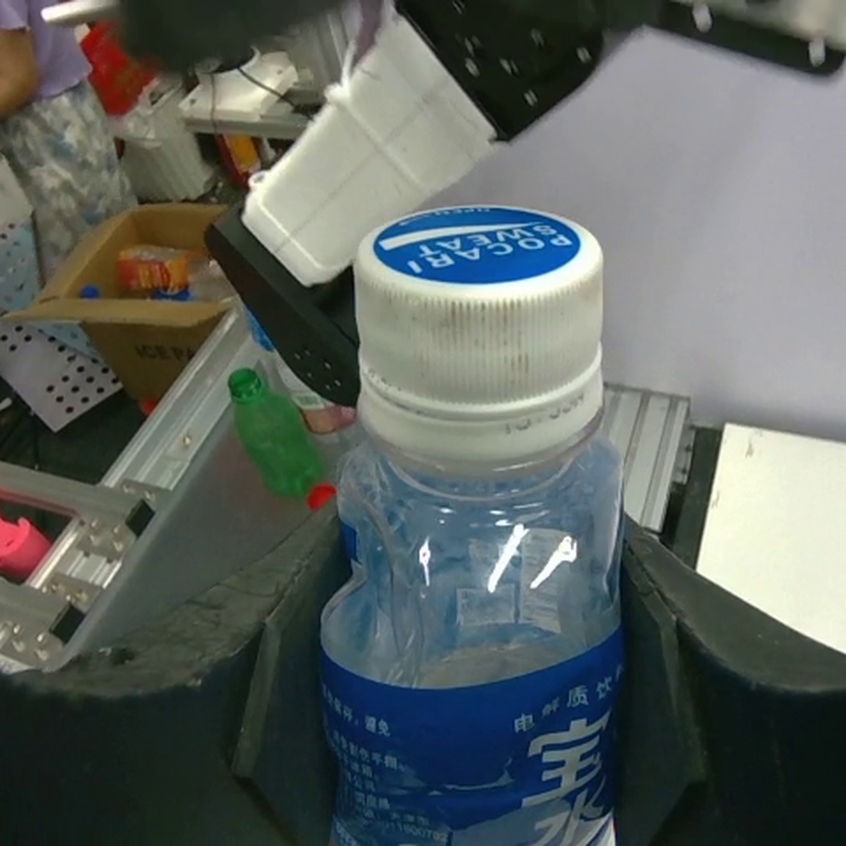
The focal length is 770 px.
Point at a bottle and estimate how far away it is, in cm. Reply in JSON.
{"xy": [473, 654], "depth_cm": 9.2}
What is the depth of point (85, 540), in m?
0.772
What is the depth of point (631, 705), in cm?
10.2
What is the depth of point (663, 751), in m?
0.085
